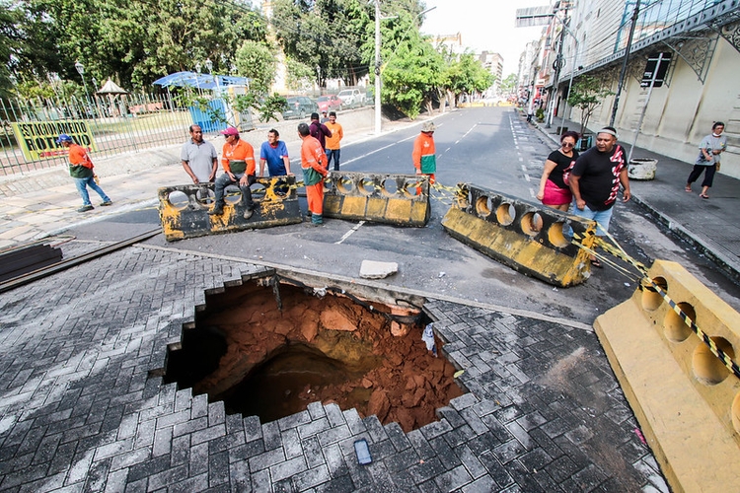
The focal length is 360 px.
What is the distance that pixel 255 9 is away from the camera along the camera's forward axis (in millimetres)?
35625

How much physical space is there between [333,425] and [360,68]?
4763 centimetres

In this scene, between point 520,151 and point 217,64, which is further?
point 217,64

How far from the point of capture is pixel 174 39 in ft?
96.5

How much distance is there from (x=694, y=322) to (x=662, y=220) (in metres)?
6.01

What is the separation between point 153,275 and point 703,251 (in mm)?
8704

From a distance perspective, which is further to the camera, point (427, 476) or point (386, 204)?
point (386, 204)

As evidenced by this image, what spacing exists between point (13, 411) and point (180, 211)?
3.95 meters

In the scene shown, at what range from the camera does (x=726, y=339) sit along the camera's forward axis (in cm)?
229

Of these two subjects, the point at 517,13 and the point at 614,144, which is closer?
the point at 614,144

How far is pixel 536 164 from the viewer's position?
13852 mm

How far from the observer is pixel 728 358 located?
2.21 meters

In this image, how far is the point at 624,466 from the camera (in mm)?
2447

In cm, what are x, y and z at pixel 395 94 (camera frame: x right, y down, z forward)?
(225, -1361, 3198)

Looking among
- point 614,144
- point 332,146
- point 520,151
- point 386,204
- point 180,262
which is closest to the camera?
point 614,144

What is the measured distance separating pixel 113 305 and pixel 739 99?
1581 centimetres

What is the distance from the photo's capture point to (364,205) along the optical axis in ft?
23.4

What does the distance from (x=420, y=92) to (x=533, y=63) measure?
153ft

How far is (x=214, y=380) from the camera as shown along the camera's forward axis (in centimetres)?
463

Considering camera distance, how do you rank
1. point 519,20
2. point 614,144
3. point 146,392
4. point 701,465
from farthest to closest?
point 519,20
point 614,144
point 146,392
point 701,465

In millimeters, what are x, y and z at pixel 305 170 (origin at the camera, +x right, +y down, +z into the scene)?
(-1155, -1366, 6402)

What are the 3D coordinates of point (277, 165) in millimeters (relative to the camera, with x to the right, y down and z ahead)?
(-1889, -1666, 7336)

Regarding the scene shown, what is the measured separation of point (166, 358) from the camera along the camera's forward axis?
357cm
